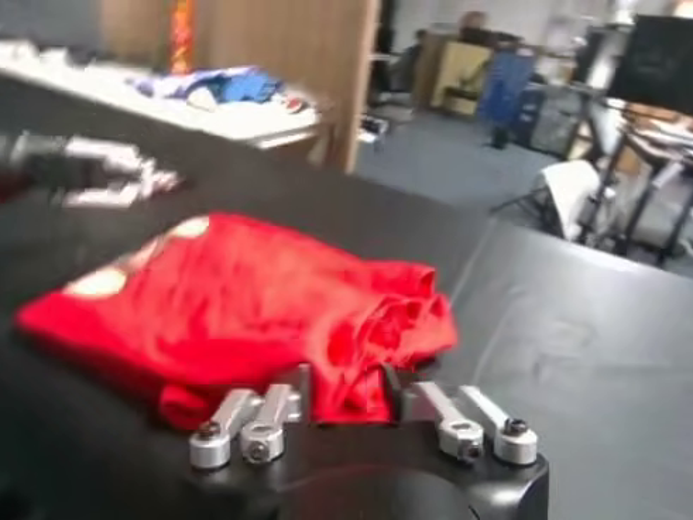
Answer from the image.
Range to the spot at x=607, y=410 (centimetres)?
about 34.2 centimetres
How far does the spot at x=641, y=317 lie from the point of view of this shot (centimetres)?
about 48.7 centimetres
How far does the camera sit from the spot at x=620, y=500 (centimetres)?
about 27.3 centimetres
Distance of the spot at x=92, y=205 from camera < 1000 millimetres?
yep
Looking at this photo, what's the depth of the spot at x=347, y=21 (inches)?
about 54.4 inches
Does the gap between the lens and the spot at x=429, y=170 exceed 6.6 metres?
nope
